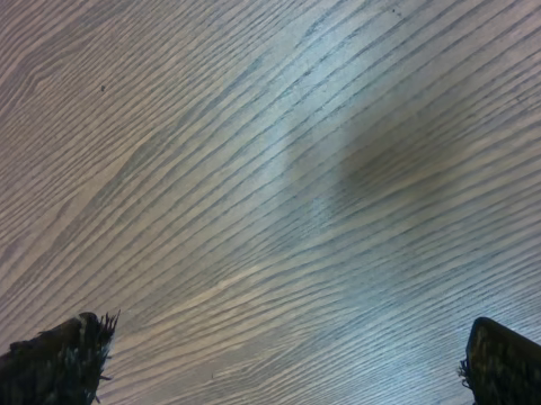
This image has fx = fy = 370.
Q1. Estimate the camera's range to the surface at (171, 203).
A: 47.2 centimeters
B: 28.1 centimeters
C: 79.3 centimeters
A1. B

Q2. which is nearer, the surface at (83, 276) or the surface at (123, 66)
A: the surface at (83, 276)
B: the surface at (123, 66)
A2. B

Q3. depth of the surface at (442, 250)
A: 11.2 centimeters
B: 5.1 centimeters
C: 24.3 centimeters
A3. C

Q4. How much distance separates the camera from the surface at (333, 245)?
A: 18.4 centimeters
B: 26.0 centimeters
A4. B

